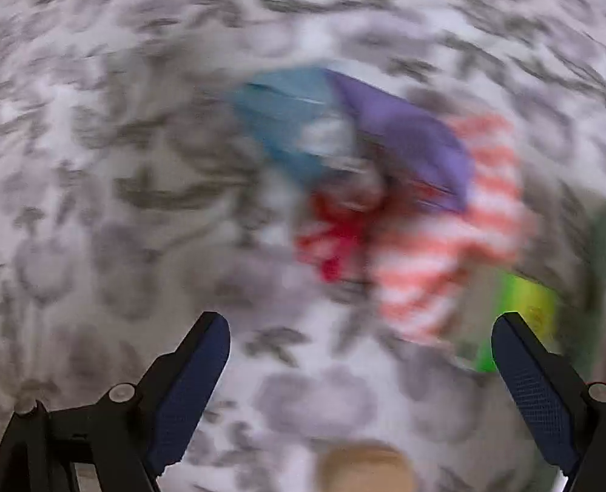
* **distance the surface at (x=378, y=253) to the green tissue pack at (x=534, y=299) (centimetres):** 8
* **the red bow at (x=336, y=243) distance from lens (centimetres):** 19
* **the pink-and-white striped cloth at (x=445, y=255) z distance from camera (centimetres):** 17
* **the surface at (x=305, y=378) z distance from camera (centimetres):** 20
